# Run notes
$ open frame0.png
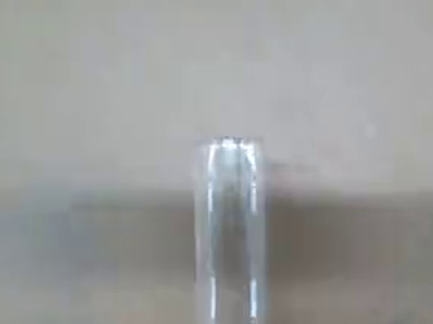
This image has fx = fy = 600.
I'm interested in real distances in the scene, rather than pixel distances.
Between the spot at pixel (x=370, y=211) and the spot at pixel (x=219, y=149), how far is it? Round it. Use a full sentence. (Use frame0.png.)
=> The spot at pixel (x=219, y=149) and the spot at pixel (x=370, y=211) sit about 6 centimetres from each other.
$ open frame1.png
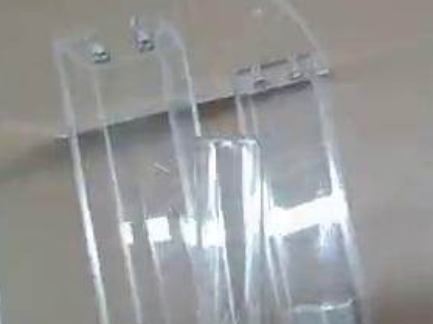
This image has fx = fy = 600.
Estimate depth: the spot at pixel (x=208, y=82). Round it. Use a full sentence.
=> Looking through the camera, the spot at pixel (x=208, y=82) is about 35 centimetres away.
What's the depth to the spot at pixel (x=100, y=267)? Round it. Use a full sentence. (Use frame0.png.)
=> The estimated depth of the spot at pixel (x=100, y=267) from the camera is 21 centimetres.
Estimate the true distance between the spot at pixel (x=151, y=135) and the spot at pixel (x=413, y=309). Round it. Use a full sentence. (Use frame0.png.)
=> The real-world distance between the spot at pixel (x=151, y=135) and the spot at pixel (x=413, y=309) is approximately 11 centimetres.
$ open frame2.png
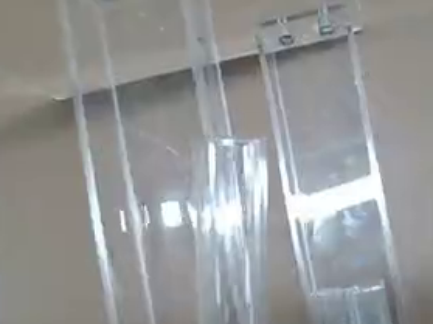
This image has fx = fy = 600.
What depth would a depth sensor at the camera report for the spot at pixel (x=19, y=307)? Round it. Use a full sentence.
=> The distance between the lens and the spot at pixel (x=19, y=307) is 32 centimetres.
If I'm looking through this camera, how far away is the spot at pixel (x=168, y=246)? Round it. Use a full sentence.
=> From the viewpoint of this photo, the spot at pixel (x=168, y=246) is 30 centimetres away.
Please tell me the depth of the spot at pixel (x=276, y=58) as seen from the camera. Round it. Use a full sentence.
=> The camera is separated from the spot at pixel (x=276, y=58) by 31 centimetres.
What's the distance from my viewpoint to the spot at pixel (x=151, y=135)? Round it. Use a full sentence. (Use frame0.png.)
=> The spot at pixel (x=151, y=135) lies at roughly 21 centimetres from the camera.
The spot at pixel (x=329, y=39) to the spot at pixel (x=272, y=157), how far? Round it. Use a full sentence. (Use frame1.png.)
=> The actual distance between the spot at pixel (x=329, y=39) and the spot at pixel (x=272, y=157) is close to 7 centimetres.
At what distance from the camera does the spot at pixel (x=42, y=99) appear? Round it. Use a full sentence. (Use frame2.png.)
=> The range from the camera to the spot at pixel (x=42, y=99) is 33 centimetres.
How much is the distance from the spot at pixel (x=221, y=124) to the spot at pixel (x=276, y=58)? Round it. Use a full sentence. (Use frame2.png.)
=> The distance of the spot at pixel (x=221, y=124) from the spot at pixel (x=276, y=58) is about 4 centimetres.
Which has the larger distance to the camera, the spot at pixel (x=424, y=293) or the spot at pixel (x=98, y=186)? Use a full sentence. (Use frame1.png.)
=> Between the spot at pixel (x=424, y=293) and the spot at pixel (x=98, y=186), the greater distance from the camera belongs to the spot at pixel (x=98, y=186).
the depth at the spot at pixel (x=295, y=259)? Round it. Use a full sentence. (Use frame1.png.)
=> The spot at pixel (x=295, y=259) lies at roughly 32 centimetres from the camera.
